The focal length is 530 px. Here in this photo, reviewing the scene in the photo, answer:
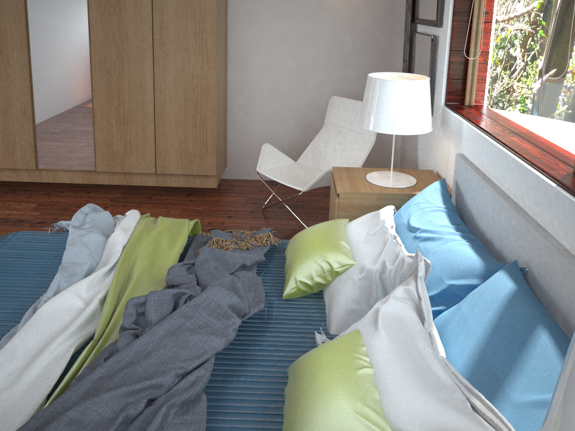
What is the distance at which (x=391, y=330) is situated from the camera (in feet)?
5.38

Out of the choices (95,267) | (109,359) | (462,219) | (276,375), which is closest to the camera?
(109,359)

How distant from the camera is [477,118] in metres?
2.69

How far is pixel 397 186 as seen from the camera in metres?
2.88

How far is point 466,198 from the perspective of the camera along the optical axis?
100 inches

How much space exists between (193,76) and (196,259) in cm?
179

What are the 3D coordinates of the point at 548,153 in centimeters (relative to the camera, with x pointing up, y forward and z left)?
(24, 208, -103)

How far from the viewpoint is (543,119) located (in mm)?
2110

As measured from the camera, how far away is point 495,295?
177 cm

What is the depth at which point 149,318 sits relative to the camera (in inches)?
71.0

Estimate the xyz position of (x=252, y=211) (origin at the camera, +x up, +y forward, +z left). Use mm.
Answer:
(30, 3867, 250)

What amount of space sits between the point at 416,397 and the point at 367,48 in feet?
10.5

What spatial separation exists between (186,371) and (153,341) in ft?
0.56

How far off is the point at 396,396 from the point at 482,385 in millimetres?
296

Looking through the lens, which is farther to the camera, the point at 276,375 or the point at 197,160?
the point at 197,160

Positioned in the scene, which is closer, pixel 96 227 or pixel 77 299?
pixel 77 299

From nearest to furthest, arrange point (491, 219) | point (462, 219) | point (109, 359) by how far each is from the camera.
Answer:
1. point (109, 359)
2. point (491, 219)
3. point (462, 219)

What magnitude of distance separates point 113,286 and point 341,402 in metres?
1.08

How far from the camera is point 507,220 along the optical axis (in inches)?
81.3

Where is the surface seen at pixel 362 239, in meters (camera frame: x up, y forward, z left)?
(-0.09, 2.28, -0.31)

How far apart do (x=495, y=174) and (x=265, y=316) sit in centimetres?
112

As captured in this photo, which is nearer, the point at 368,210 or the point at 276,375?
the point at 276,375

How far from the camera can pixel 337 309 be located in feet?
6.79
